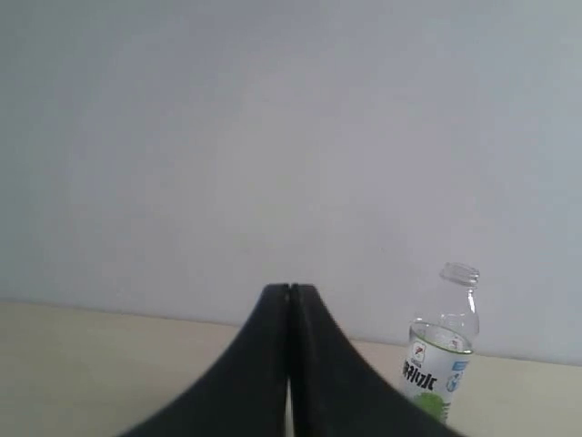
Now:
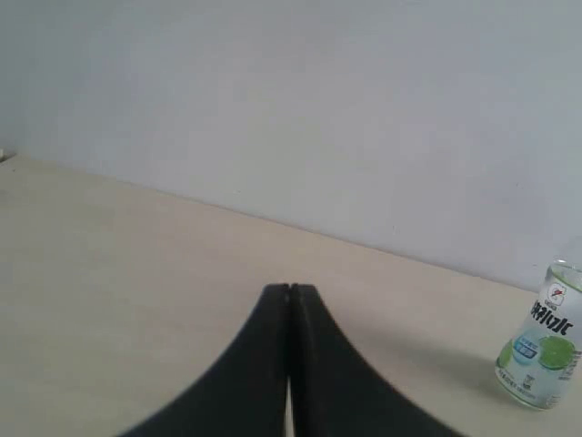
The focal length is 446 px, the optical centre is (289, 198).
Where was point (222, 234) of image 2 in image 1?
[96, 340]
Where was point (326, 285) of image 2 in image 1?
hidden
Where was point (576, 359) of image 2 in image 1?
[446, 411]
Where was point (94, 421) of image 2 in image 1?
out of view
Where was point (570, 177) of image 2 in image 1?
[423, 239]
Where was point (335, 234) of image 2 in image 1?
[222, 320]
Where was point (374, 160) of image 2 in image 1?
[252, 242]
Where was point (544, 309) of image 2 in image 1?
[412, 367]
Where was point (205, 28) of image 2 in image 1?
[66, 130]
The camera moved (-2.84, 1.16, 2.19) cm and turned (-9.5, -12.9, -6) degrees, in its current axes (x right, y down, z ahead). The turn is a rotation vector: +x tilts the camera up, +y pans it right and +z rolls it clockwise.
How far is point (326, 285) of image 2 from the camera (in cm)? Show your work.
In image 1: hidden, so can't triangulate
Estimated depth ≈ 58.0 cm
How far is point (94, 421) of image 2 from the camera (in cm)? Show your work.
In image 1: out of view, so can't triangulate
Estimated depth ≈ 32.6 cm
